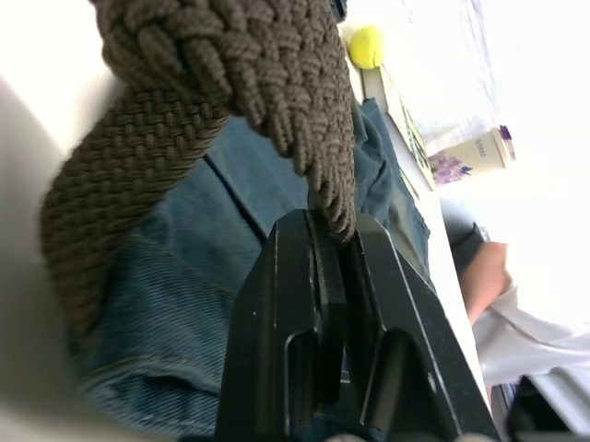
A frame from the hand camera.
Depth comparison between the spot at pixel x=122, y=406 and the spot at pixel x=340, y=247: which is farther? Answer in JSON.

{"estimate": "spot at pixel x=122, y=406"}

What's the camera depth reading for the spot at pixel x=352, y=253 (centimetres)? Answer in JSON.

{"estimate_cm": 7.1}

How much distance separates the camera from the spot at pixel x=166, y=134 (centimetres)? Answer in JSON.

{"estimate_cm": 8.6}

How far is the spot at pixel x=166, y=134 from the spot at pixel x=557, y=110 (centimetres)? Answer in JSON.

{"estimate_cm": 89.1}

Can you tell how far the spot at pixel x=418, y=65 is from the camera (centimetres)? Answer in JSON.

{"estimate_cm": 67.4}

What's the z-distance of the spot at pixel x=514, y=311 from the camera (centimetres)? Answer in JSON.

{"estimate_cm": 91.4}

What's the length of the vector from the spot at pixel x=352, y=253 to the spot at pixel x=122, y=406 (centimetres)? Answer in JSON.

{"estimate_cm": 7.5}

